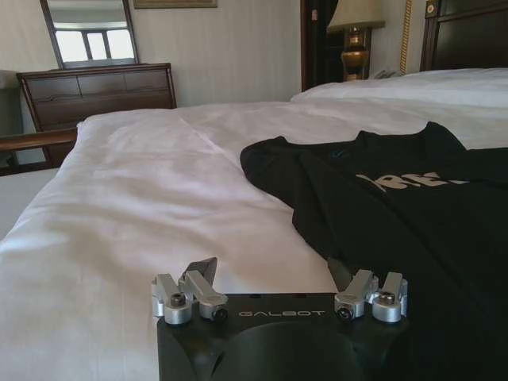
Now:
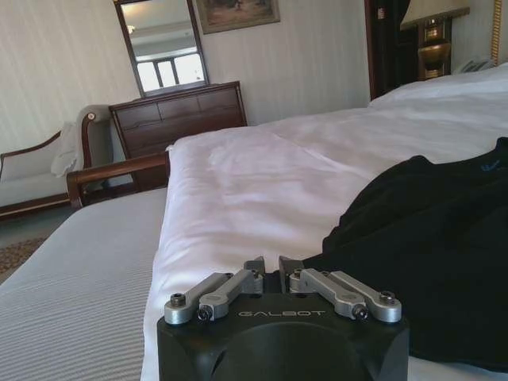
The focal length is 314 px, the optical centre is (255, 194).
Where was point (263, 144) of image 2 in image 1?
[165, 125]
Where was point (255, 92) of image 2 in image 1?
[189, 77]
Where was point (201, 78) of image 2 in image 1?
[131, 56]
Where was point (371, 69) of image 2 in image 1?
[303, 67]
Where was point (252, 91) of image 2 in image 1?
[185, 75]
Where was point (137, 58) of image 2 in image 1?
[56, 24]
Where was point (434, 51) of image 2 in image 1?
[355, 57]
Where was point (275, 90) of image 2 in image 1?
[209, 77]
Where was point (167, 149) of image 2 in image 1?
[77, 125]
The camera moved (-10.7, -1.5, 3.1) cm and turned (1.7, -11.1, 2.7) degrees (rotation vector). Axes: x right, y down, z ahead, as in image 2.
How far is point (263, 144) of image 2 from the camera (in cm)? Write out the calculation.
Match in image 1: (165, 125)
Lens distortion: small
Corrected for the turn = (165, 125) rotated by (-1.7, 11.1, -2.7) degrees = (226, 140)
Parallax in x = 226 - 263 = -37 px
Pixels from centre = 226 - 255 = -29 px
Depth = (focal length * move right - pixels from centre * move ahead) / parallax = (314 * (-10.7) - (-29) * 3.1) / (-37) = (-3359.8 - (-89.9)) / (-37) = -3269.9 / (-37) = 88.4 cm
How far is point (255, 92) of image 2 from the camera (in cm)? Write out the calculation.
Match in image 1: (189, 77)
Lens distortion: small
Corrected for the turn = (189, 77) rotated by (-1.7, 11.1, -2.7) degrees = (246, 92)
Parallax in x = 246 - 255 = -9 px, too small to triangulate
Depth by eye: about 334.2 cm
